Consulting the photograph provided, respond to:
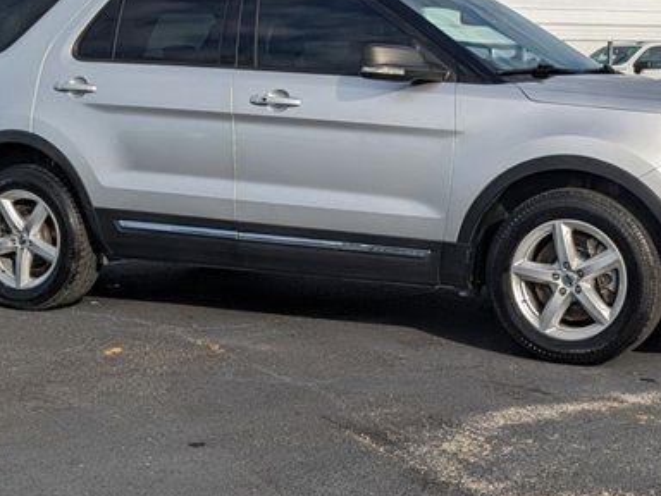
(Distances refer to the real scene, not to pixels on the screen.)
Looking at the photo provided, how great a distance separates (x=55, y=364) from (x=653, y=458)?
285 cm

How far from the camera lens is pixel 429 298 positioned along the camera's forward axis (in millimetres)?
7340

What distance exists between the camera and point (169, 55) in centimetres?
658

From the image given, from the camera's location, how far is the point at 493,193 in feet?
18.9

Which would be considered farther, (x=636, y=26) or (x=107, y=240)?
(x=636, y=26)

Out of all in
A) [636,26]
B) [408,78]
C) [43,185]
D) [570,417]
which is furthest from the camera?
[636,26]

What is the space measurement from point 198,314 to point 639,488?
11.0 ft

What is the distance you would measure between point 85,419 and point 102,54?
2545mm

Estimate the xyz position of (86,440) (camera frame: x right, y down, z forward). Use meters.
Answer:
(-0.93, 0.73, 4.69)

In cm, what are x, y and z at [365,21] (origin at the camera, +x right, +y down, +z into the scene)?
(18, -115, 611)

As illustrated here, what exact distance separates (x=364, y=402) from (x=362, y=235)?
115 cm

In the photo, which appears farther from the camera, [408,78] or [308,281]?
[308,281]

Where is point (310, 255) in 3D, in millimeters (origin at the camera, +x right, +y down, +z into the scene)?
(-100, 39, 6195)

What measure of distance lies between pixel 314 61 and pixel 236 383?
176 centimetres

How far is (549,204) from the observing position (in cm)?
560

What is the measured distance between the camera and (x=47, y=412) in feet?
16.6

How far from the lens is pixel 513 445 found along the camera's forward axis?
180 inches

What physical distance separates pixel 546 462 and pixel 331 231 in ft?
6.80

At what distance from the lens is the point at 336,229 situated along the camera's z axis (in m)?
6.09

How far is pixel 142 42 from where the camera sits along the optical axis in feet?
21.9

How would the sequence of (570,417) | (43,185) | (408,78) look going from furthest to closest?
(43,185)
(408,78)
(570,417)

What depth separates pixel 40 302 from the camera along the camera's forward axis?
688cm

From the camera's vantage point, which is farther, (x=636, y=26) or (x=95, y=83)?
(x=636, y=26)
